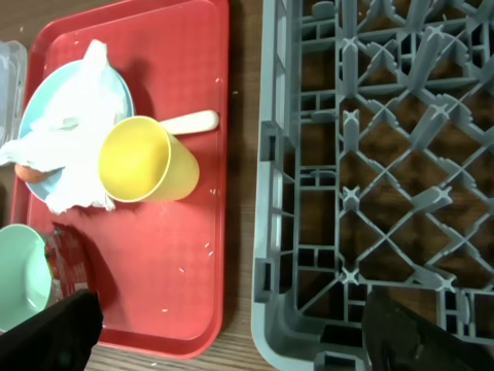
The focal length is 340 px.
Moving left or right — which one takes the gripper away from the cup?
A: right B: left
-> A
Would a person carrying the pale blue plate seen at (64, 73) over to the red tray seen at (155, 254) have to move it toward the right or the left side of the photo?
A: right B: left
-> A
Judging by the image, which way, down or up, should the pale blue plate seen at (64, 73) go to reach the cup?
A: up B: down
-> B
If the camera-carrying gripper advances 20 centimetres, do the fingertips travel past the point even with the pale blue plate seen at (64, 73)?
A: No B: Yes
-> A
